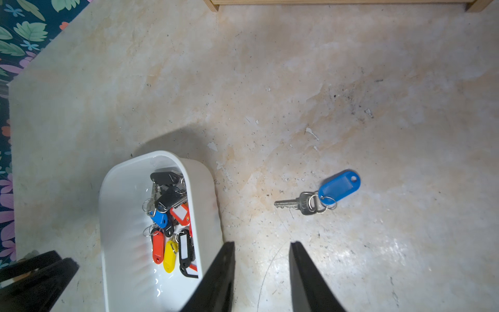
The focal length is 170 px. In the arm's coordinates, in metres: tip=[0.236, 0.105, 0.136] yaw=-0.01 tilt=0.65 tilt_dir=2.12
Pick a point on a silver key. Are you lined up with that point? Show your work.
Silver key: pixel (299, 204)
Where the gripper would land if lowered straight down: (294, 206)
Gap right in the picture ≈ 0.005 m
Gap up in the picture ≈ 0.003 m
Picture right, in the arm's axes = (cos(yaw), sin(yaw)) = (cos(-0.01), sin(-0.01)) = (1.000, -0.010)
Picture up, in the arm's axes = (-sin(yaw), cos(yaw)) = (0.010, 1.000)
Move = gap right * picture right + gap up * picture up = 0.005 * (1.000, -0.010) + 0.003 * (0.010, 1.000) = (0.005, 0.003) m
Target = tip + move = (0.236, 0.105) + (0.005, 0.003) = (0.241, 0.108) m
Distance to move = sqrt(0.005^2 + 0.003^2) = 0.006 m
Lined up (within 0.02 m)? 0.006 < 0.02, so yes
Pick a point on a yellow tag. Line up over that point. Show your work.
Yellow tag: pixel (172, 246)
Where the gripper would land if lowered straight down: (294, 206)
Gap right in the picture ≈ -0.179 m
Gap up in the picture ≈ -0.067 m
Picture right, in the arm's axes = (cos(yaw), sin(yaw)) = (cos(-0.01), sin(-0.01)) = (1.000, -0.010)
Picture up, in the arm's axes = (-sin(yaw), cos(yaw)) = (0.010, 1.000)
Move = gap right * picture right + gap up * picture up = -0.179 * (1.000, -0.010) + (-0.067) * (0.010, 1.000) = (-0.180, -0.065) m
Target = tip + move = (0.236, 0.105) + (-0.180, -0.065) = (0.056, 0.040) m
Distance to move = sqrt((-0.180)^2 + (-0.065)^2) = 0.191 m
Lined up to begin with (within 0.02 m)? 0.191 >= 0.02, so no
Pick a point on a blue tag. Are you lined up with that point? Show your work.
Blue tag: pixel (345, 183)
Where the gripper would land if lowered straight down: (294, 206)
Gap right in the picture ≈ 0.056 m
Gap up in the picture ≈ 0.028 m
Picture right, in the arm's axes = (cos(yaw), sin(yaw)) = (cos(-0.01), sin(-0.01)) = (1.000, -0.010)
Picture up, in the arm's axes = (-sin(yaw), cos(yaw)) = (0.010, 1.000)
Move = gap right * picture right + gap up * picture up = 0.056 * (1.000, -0.010) + 0.028 * (0.010, 1.000) = (0.056, 0.027) m
Target = tip + move = (0.236, 0.105) + (0.056, 0.027) = (0.292, 0.132) m
Distance to move = sqrt(0.056^2 + 0.027^2) = 0.062 m
Lined up (within 0.02 m)? 0.062 >= 0.02, so no
